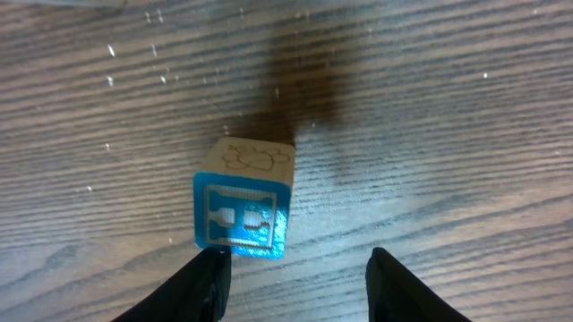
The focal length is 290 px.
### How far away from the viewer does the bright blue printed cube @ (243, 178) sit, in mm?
84 millimetres

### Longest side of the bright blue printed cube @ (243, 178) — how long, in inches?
1.6 inches

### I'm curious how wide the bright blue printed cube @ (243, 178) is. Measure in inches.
1.1 inches

